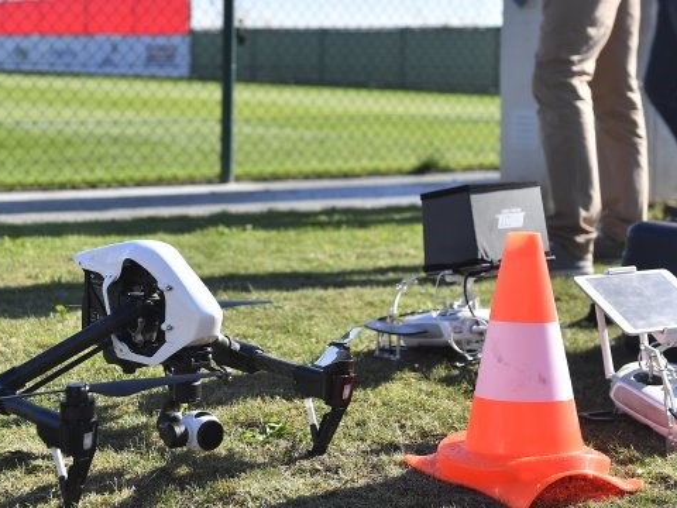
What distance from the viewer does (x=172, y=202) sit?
29.5 feet

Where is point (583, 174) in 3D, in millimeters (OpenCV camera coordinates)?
(1088, -354, 5709)

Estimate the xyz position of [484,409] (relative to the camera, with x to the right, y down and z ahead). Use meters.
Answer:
(0.40, 0.43, 3.52)

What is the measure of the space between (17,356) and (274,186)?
5525 millimetres

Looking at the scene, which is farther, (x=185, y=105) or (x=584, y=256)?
(x=185, y=105)

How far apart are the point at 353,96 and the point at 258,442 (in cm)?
2636

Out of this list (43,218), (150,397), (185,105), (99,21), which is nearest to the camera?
(150,397)

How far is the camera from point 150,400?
4206mm

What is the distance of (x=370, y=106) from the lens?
26154 mm

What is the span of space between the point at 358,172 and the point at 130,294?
7637 mm

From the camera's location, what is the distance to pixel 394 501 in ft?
11.1

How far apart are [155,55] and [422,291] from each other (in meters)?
10.4

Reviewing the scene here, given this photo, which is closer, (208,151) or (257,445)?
(257,445)

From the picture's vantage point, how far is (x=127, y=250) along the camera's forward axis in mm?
3620

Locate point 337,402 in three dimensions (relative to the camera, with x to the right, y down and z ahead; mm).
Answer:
(-2, 409, 3520)

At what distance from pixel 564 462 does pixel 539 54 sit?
9.04 ft

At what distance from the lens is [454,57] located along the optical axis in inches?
1140

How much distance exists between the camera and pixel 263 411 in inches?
160

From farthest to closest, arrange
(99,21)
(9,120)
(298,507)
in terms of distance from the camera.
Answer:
1. (9,120)
2. (99,21)
3. (298,507)

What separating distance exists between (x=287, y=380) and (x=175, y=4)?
7786 millimetres

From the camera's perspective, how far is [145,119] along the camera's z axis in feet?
63.2

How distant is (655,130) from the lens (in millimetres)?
8620
